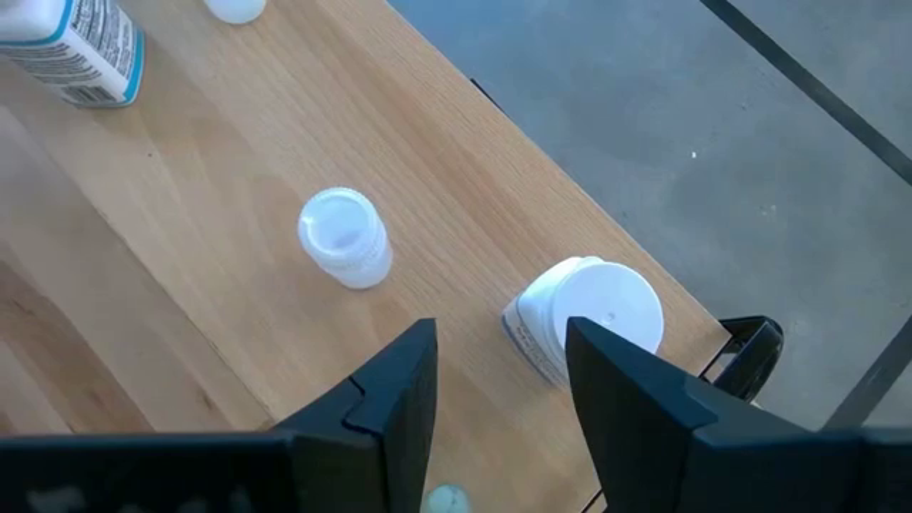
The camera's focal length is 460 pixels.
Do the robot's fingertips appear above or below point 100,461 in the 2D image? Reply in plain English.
The robot's fingertips appear above point 100,461 in the 2D image.
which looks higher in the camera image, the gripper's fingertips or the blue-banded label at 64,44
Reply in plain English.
The blue-banded label at 64,44 is higher in the camera image.
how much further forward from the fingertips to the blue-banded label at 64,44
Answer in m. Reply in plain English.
0.127 m forward.
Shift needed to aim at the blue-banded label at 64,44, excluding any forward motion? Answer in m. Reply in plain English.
Shift it 0.188 m left and 0.073 m up.
